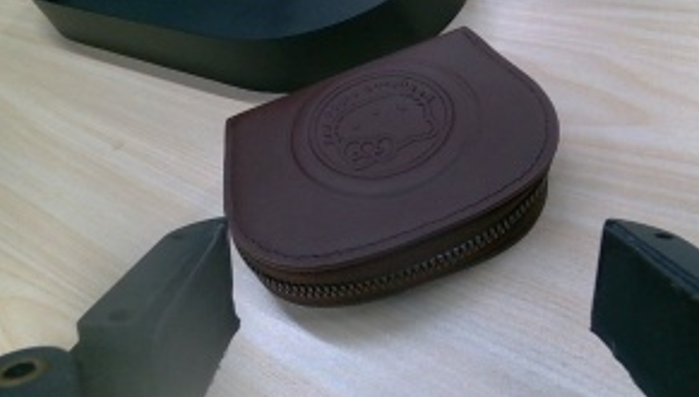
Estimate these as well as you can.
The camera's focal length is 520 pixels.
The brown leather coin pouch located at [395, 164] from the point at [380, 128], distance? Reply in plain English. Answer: I get 17 millimetres.
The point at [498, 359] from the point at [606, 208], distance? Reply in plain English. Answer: I get 61 millimetres.
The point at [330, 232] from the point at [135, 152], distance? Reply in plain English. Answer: I get 132 millimetres.
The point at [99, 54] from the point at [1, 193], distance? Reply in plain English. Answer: I get 99 millimetres.
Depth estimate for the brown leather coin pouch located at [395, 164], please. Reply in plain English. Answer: Depth: 160 millimetres.
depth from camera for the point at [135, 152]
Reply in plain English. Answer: The point at [135, 152] sits about 241 millimetres away.
